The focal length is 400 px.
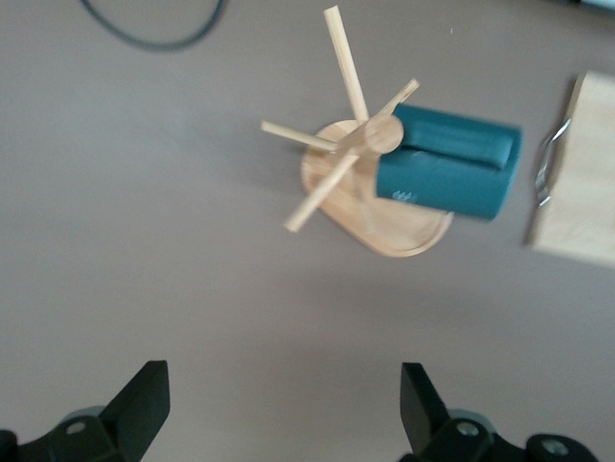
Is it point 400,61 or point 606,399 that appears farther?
point 606,399

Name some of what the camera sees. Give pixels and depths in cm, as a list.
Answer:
- cup (443, 164): 28.2 cm

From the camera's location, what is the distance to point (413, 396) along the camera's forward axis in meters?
0.13

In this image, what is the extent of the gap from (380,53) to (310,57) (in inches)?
3.64

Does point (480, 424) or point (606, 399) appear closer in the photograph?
point (480, 424)

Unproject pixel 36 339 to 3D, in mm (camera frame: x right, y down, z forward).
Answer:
(-374, 149, 537)

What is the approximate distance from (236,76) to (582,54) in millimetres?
467

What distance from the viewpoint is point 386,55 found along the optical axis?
1.698 ft

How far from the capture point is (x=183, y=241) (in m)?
0.53

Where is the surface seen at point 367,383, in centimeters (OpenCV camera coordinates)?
(8.8, 22.4, 57.6)

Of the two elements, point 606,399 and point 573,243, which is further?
point 606,399

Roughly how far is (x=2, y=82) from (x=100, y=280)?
27.4 centimetres

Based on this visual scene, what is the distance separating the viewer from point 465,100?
530mm

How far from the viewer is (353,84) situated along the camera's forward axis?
26.8 cm

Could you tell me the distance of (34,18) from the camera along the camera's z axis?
486mm

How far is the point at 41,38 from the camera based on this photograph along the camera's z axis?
489 millimetres

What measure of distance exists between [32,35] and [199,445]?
592mm

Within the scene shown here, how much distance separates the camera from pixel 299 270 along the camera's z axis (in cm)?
54.8
